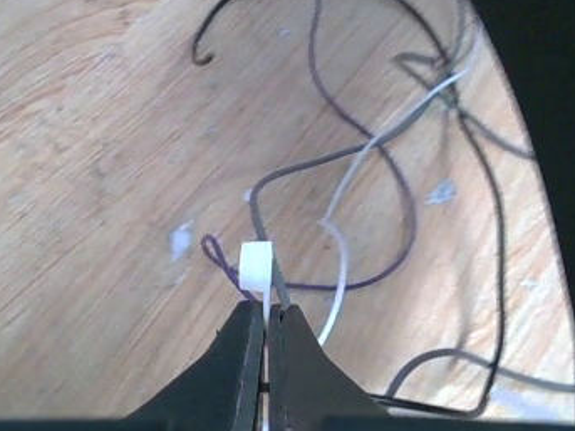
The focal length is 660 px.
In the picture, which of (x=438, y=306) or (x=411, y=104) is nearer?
(x=438, y=306)

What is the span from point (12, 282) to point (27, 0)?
0.450ft

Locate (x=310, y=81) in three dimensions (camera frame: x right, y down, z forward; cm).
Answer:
(1.1, -6.1, 30.6)

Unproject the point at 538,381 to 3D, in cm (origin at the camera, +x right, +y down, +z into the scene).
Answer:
(9.9, 6.6, 25.8)

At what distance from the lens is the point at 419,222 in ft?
0.924

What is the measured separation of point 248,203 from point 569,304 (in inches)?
6.01

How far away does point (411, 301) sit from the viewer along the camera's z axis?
26.4 cm

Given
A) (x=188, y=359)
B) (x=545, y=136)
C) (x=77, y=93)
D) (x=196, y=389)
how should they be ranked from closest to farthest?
1. (x=196, y=389)
2. (x=545, y=136)
3. (x=188, y=359)
4. (x=77, y=93)

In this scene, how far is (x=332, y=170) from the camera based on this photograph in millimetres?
286

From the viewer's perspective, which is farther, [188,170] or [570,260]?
[188,170]

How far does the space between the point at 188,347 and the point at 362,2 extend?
7.81 inches

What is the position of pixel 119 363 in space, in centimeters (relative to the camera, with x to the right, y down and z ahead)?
(-6.0, 5.2, 22.9)

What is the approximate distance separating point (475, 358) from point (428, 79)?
5.37 inches

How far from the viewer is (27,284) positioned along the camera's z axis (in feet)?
0.773

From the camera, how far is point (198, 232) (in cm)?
25.9

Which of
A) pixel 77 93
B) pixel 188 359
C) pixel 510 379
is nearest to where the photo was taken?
pixel 188 359

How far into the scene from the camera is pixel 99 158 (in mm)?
266

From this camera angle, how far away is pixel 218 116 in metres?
0.287

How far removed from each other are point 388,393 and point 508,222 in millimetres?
99

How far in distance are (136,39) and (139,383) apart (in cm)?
15.6

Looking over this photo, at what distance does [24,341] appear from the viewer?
0.226 metres

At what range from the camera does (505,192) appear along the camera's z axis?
0.298 meters
